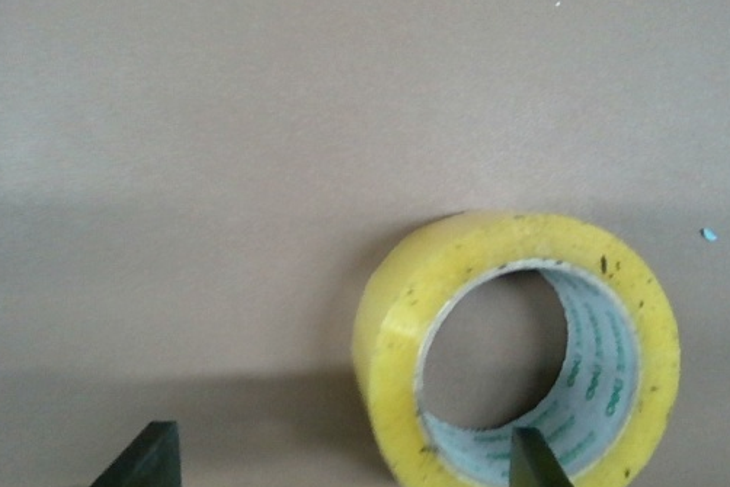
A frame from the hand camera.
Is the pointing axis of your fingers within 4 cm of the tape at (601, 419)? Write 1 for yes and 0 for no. 0
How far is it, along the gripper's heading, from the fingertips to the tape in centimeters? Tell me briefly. 4.3 cm.
